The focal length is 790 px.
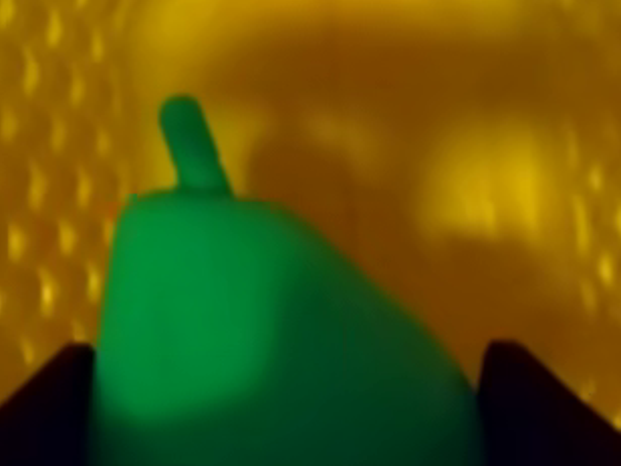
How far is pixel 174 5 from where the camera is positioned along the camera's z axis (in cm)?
23.5

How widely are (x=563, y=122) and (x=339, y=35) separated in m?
0.074

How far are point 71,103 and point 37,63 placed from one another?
19 millimetres

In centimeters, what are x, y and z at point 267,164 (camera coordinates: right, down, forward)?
(-1.3, -2.1, 24.1)

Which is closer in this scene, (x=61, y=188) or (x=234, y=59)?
(x=61, y=188)

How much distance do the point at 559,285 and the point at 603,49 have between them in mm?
72

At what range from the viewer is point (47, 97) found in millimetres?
182

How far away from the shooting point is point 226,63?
0.240 m

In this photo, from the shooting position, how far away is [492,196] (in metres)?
0.237

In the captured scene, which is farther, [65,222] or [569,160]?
[569,160]

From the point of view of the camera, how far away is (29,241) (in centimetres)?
17.0

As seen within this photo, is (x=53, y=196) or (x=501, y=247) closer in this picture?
(x=53, y=196)

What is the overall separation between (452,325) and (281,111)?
85 mm

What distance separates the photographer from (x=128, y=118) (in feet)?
0.739

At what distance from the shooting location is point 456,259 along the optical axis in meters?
0.238

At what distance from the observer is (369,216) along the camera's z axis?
23.9cm

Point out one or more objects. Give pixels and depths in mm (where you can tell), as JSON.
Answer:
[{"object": "yellow basket", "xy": [591, 118], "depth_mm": 216}, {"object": "green pear", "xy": [277, 400]}]

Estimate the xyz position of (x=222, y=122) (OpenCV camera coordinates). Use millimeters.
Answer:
(-27, -34, 241)
